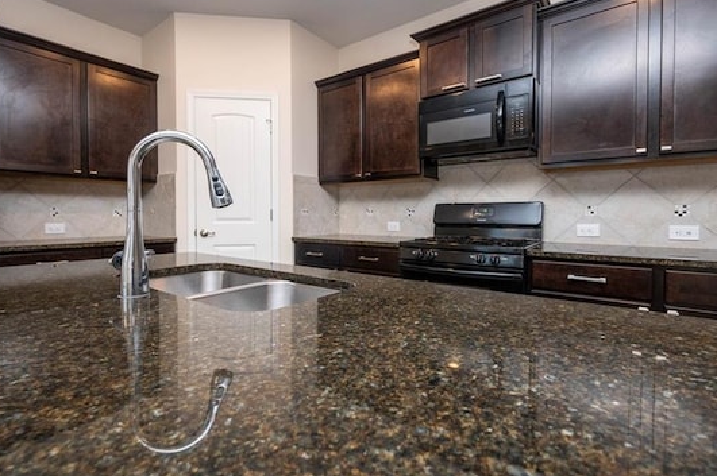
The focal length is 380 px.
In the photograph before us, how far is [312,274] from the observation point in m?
1.31

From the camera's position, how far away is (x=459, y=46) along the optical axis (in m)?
2.60

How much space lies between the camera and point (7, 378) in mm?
477

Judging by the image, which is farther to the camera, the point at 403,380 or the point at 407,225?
the point at 407,225

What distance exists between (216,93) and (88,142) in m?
1.07

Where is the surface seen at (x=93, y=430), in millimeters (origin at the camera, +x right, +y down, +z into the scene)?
(-250, 181, 362)

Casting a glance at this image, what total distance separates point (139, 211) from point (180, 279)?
1.88 ft

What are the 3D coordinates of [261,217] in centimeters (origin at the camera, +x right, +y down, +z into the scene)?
(-86, -18, 332)

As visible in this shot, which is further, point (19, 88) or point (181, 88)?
point (181, 88)

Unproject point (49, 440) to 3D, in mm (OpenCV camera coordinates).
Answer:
(-279, 182, 345)

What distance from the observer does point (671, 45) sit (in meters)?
1.97

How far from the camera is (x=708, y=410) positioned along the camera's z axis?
0.42 m

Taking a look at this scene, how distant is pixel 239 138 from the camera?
3.25m

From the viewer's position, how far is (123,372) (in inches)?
19.6

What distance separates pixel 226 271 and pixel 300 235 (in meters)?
1.93

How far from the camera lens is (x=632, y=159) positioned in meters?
2.12

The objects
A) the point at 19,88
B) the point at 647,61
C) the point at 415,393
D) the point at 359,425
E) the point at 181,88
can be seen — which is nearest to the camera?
the point at 359,425

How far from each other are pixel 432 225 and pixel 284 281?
2.09 meters

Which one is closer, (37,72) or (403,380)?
(403,380)

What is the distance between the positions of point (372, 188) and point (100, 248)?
2.27 metres

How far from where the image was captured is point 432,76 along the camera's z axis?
108 inches

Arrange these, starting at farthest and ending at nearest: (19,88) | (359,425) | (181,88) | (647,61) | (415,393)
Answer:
(181,88) > (19,88) > (647,61) > (415,393) > (359,425)

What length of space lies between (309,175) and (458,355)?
10.2 feet
